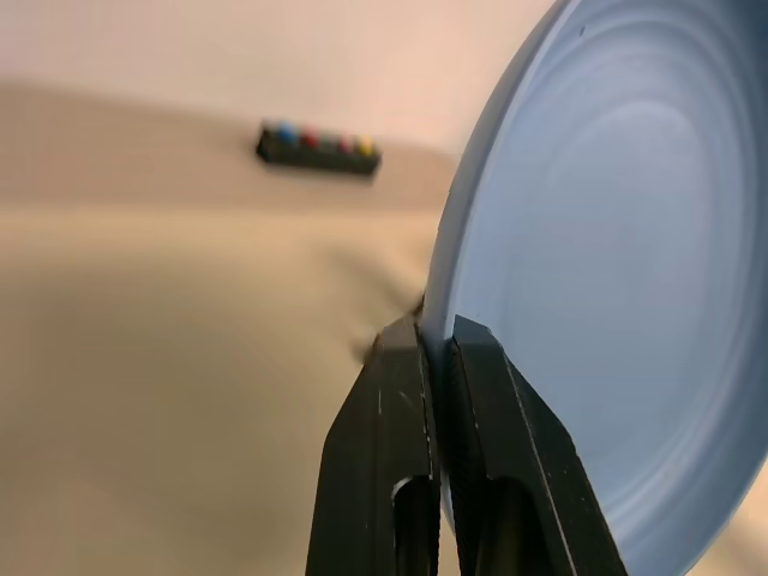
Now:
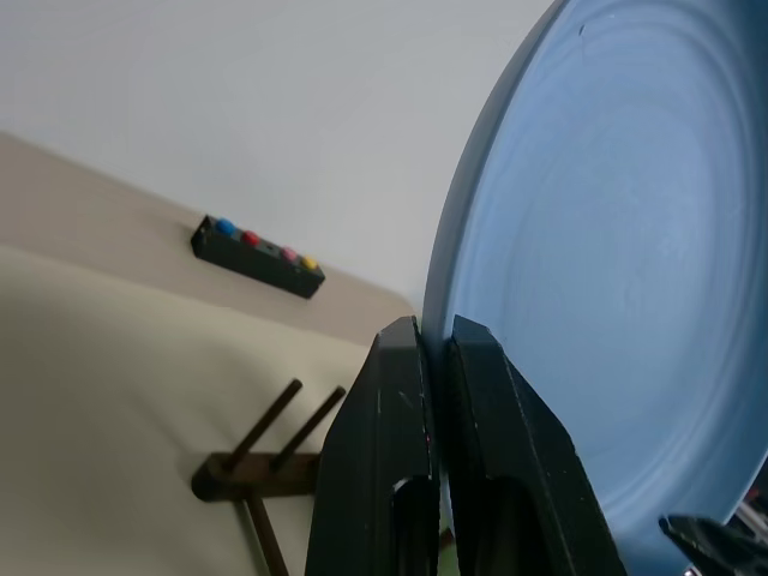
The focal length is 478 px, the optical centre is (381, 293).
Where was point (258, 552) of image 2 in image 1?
hidden
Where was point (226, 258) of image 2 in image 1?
[292, 164]
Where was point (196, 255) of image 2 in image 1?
[268, 168]
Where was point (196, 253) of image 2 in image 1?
[267, 167]
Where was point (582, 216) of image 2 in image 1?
[729, 152]
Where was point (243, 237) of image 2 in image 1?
[301, 141]
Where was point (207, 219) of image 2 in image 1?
[265, 131]
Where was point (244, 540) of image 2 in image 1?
hidden
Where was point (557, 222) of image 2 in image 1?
[713, 166]
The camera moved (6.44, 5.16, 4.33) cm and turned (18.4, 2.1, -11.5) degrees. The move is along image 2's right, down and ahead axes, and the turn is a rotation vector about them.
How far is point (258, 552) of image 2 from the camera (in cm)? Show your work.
In image 1: hidden, so can't triangulate
Estimated depth ≈ 27.3 cm
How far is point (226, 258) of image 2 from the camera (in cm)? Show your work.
In image 1: (292, 164)
Lens distortion: small
Corrected for the turn = (292, 164) rotated by (-18.4, -2.1, 11.5) degrees = (289, 303)
Parallax in x = 289 − 226 = 63 px
Pixels from centre = 289 − 381 = -92 px
Depth = (focal length × move right − pixels from centre × move ahead) / parallax = (478 × 6.44 − (-92) × 4.33) / 63 = (3078.32 − (-398.36)) / 63 = 3476.68 / 63 = 55.2 cm
